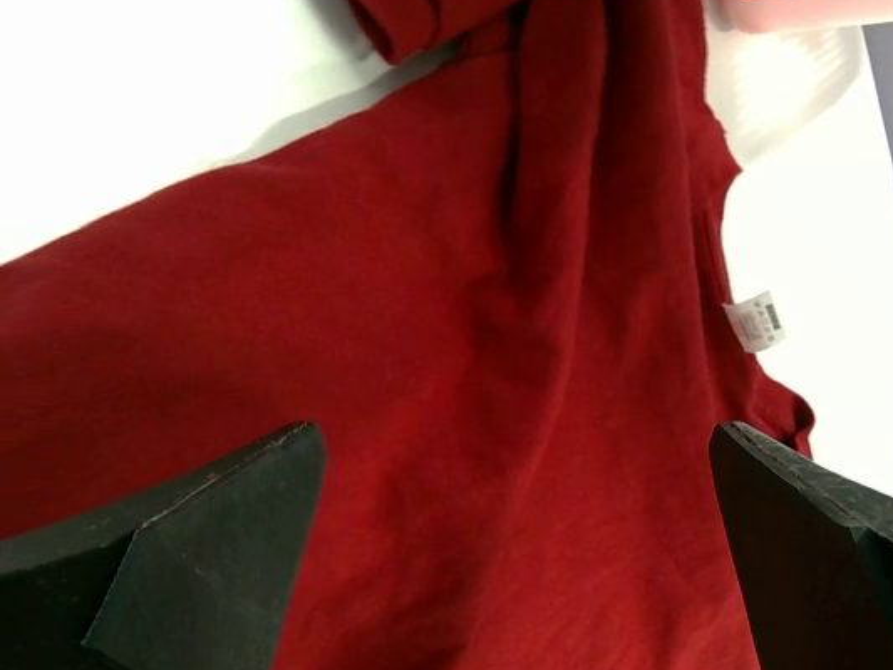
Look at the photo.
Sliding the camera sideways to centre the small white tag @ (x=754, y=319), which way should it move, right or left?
Right.

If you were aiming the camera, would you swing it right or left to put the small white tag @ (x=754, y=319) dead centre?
Right.

